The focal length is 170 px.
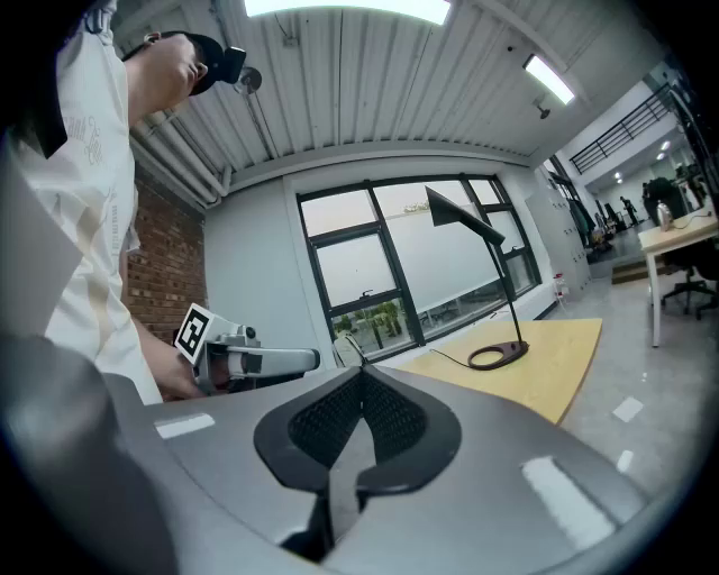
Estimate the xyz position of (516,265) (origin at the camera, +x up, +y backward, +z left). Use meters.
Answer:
(0.330, -2.256, -2.583)

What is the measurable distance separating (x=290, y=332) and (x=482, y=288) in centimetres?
250.7

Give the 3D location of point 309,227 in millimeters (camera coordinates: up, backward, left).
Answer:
(699, -1935, 635)

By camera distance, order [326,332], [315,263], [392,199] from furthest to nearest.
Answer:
[392,199], [315,263], [326,332]

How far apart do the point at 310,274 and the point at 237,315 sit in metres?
0.844

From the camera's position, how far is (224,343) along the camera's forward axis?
16.9 cm

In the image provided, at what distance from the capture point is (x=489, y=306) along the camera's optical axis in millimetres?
2095

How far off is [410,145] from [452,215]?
2056mm

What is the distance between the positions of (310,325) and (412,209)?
1.937 m

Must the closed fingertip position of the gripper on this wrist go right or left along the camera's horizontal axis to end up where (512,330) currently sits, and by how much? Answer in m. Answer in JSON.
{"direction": "right", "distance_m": 0.661}

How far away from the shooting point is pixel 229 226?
155.0 centimetres

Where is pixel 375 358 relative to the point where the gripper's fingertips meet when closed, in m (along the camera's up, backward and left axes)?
(-0.748, -1.645, -0.155)

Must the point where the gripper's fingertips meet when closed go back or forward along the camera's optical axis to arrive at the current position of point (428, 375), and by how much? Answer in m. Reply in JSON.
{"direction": "forward", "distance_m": 0.429}

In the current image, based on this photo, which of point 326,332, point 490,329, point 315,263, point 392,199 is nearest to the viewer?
point 490,329

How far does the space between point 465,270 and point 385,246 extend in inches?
45.31

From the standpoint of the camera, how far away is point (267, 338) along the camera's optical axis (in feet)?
4.725

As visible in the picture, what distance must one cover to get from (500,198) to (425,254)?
216.6 cm

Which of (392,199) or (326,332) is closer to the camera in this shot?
(326,332)

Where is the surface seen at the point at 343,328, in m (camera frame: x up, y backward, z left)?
(-0.476, -1.821, 0.209)

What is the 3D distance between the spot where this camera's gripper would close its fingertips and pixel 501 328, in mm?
876

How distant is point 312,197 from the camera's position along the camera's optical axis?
197.4cm

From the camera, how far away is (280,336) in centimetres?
145.7

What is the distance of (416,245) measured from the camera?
2040 mm

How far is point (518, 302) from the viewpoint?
1884 mm

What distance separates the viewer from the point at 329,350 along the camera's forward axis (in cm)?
150.4

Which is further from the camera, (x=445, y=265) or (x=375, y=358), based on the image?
(x=445, y=265)
